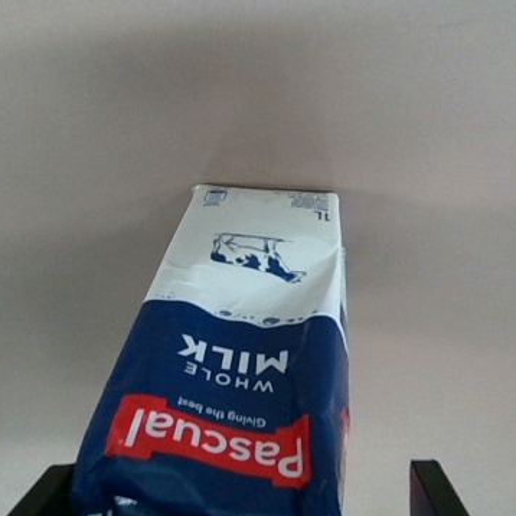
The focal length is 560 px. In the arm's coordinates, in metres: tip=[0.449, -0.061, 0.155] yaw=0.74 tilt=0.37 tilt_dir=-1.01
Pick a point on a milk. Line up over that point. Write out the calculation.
Milk: pixel (237, 352)
Going straight down, the gripper lands at: (278, 246)
Offset right in the picture: about -0.006 m
Offset up in the picture: about 0.019 m (measured parallel to the ground, though from here the point appears below the landing spot)
Picture right, in the arm's axes = (cos(yaw), sin(yaw)) = (cos(0.74), sin(0.74)) = (0.738, 0.674)
Picture up, in the arm's axes = (-sin(yaw), cos(yaw)) = (-0.674, 0.738)
Move = offset right * picture right + offset up * picture up = -0.006 * (0.738, 0.674) + 0.019 * (-0.674, 0.738) = (-0.017, 0.010) m
Target = tip + move = (0.449, -0.061) + (-0.017, 0.010) = (0.432, -0.051) m
Length of the move = sqrt((-0.017)^2 + 0.010^2) = 0.01972 m
Lined up already (within 0.02 m)? 0.01972 < 0.02, so yes
